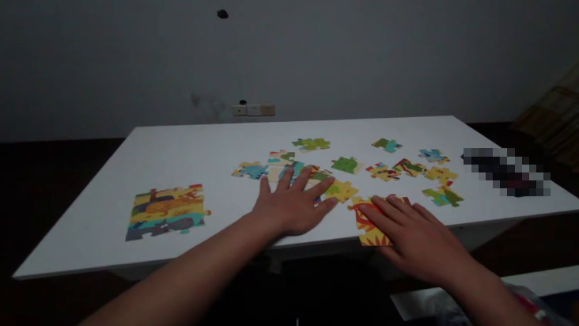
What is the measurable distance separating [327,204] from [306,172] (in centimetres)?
10.3

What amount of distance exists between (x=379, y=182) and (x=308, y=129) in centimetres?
28.9

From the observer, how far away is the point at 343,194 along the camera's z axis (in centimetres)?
43.2

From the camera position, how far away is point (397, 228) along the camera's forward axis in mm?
343

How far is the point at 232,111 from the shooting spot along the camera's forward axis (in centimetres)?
153.5

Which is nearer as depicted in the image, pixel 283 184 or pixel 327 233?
pixel 327 233

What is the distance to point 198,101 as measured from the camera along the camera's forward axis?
59.29 inches

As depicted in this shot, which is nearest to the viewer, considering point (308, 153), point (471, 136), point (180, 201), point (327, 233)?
point (327, 233)

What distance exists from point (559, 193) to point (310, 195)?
49.1cm

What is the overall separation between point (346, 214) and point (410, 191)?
0.143 metres

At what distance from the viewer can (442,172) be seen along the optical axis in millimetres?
476

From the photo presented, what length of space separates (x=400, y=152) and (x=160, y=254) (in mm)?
508

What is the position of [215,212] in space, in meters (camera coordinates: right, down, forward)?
(-0.119, 0.107, 0.415)

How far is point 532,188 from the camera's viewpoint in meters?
0.433

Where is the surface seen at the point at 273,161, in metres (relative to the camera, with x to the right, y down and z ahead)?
(-0.030, -0.004, 0.522)

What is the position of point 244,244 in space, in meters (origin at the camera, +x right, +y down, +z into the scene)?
(-0.050, 0.121, 0.282)

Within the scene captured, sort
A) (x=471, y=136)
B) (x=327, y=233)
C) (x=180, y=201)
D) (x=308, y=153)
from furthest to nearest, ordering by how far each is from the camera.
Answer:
(x=471, y=136) > (x=308, y=153) > (x=180, y=201) > (x=327, y=233)

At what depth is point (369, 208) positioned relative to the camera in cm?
39.0

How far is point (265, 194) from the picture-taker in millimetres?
427

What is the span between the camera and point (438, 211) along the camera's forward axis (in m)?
0.382

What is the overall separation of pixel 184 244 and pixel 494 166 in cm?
61.5

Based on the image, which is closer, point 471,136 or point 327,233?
point 327,233
